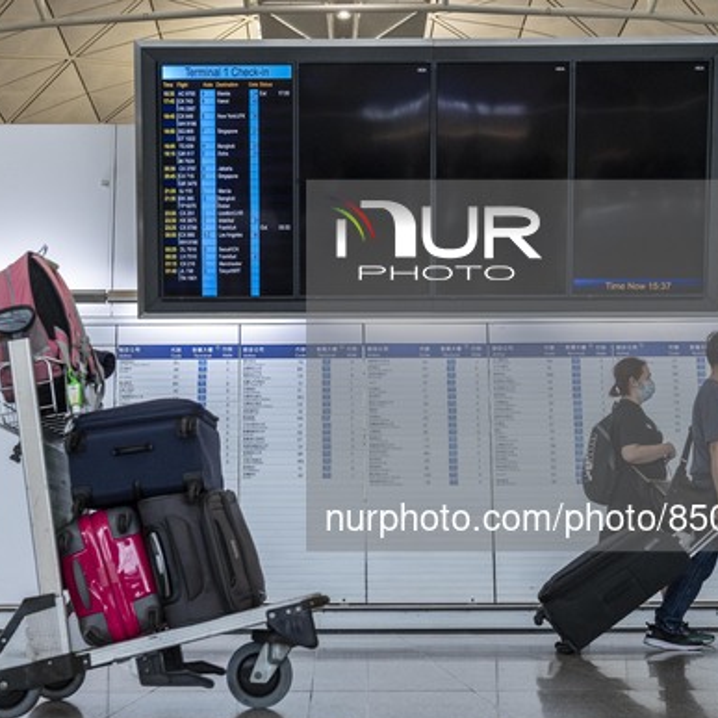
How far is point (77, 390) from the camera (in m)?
4.16
